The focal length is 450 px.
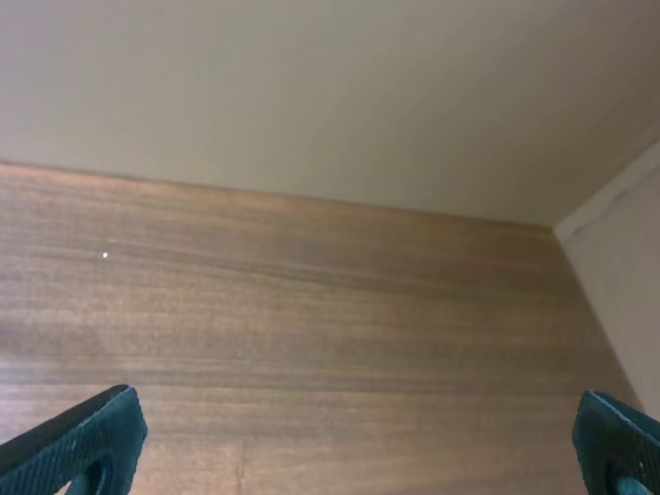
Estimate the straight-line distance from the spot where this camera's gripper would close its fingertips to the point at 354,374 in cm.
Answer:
36.0

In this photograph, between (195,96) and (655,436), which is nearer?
(655,436)

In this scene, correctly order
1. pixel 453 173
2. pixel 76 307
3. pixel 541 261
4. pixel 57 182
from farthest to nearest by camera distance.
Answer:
pixel 541 261 > pixel 453 173 > pixel 57 182 > pixel 76 307

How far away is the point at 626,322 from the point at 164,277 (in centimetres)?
57.6

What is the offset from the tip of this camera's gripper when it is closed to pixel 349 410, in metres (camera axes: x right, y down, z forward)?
(0.014, 0.119, 0.325)

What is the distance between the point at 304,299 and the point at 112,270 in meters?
0.187

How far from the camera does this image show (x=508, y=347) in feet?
1.711

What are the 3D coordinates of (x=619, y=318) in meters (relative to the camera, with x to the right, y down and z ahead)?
(0.394, 0.096, 0.579)

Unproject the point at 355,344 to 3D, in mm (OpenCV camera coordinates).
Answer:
(27, 101, 463)

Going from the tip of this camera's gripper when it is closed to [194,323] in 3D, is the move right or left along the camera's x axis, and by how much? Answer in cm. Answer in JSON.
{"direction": "left", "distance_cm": 13.2}

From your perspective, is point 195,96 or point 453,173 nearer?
point 195,96

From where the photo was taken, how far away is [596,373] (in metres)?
0.539

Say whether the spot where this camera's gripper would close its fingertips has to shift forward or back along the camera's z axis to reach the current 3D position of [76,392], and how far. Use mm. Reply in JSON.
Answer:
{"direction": "forward", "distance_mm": 270}

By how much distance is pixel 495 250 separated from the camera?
2.022 ft

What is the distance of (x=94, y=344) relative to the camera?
1.278ft

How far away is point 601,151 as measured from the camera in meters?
0.548

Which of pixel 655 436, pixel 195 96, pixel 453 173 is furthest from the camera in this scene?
pixel 453 173

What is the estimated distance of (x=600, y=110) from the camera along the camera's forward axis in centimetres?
49.1

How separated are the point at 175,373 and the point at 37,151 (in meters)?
0.271

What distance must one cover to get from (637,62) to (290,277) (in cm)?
43.0

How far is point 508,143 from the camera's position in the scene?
52.0 centimetres

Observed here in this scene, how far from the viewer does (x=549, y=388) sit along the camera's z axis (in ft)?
1.652

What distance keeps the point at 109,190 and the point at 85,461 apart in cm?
46.1

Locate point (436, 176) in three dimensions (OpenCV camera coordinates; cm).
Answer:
(13.6, -9.0, 55.7)

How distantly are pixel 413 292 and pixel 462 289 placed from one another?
2.86 inches

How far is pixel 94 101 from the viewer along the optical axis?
0.425m

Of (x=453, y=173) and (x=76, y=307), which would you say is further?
(x=453, y=173)
